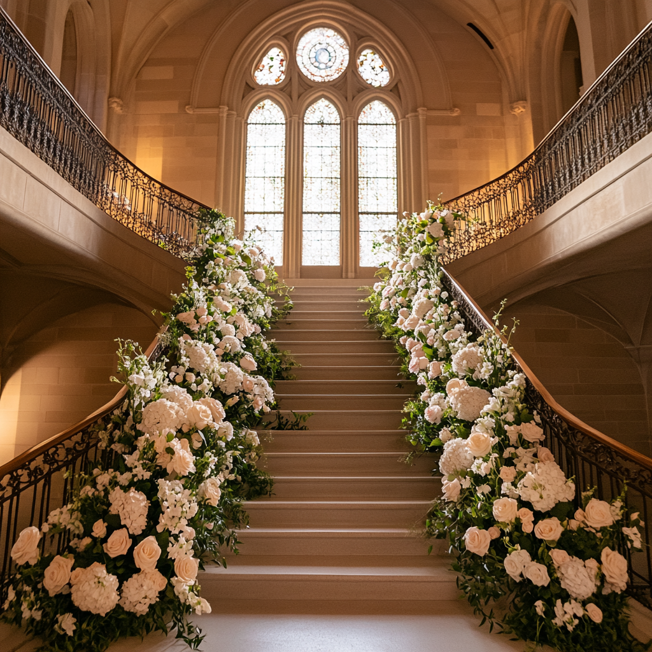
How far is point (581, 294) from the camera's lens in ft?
26.1

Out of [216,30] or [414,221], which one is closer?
[414,221]

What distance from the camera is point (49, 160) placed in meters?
5.52

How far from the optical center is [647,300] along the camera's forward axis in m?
7.75

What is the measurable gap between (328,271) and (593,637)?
8.90 meters

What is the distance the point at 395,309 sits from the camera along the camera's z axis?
21.1 ft

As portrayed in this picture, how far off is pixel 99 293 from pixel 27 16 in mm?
3764

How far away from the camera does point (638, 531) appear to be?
9.02ft

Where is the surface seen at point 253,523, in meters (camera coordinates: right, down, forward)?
(-0.49, 1.33, 3.82)

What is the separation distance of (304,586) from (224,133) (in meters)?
9.63

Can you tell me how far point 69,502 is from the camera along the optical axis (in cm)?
320

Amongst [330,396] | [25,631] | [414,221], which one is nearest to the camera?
[25,631]

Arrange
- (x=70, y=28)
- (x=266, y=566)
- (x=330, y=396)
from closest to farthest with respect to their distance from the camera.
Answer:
1. (x=266, y=566)
2. (x=330, y=396)
3. (x=70, y=28)

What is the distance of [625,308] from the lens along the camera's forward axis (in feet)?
26.2

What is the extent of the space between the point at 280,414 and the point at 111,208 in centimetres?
363

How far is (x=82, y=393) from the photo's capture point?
8.62 metres

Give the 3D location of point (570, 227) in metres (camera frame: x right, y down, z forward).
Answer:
(2.61, -1.05, 6.05)

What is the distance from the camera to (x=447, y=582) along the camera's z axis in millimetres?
3244

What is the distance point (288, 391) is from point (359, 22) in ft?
30.1

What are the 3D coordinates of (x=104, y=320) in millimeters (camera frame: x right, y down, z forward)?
(-3410, -83, 8734)

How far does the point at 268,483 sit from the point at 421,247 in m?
3.25

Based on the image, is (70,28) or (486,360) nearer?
(486,360)

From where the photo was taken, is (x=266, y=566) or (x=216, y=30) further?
(x=216, y=30)
